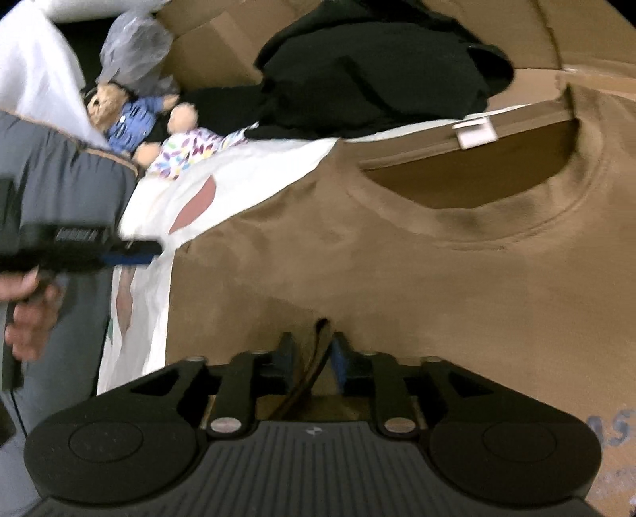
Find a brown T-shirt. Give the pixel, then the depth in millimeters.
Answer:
(417, 278), 147 millimeters

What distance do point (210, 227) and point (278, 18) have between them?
0.318 m

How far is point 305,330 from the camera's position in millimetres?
172

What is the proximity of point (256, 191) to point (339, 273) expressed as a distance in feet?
0.450

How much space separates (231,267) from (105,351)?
15.10 inches

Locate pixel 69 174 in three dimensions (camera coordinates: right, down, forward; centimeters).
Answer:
(-40.2, -15.7, 34.1)

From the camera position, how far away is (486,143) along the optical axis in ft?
0.508

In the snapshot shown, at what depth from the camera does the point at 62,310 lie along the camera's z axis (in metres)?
0.349

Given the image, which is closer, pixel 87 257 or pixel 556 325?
pixel 556 325

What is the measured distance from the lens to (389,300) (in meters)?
0.151

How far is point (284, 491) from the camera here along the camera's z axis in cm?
3.9

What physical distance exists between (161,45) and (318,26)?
1.113 feet

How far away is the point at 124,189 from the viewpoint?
0.387 m

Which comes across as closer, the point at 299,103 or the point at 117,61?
the point at 299,103

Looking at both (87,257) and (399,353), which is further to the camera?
(87,257)

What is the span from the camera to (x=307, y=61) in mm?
231

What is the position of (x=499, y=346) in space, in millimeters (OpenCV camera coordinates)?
(78, 32, 106)

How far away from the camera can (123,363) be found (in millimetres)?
358
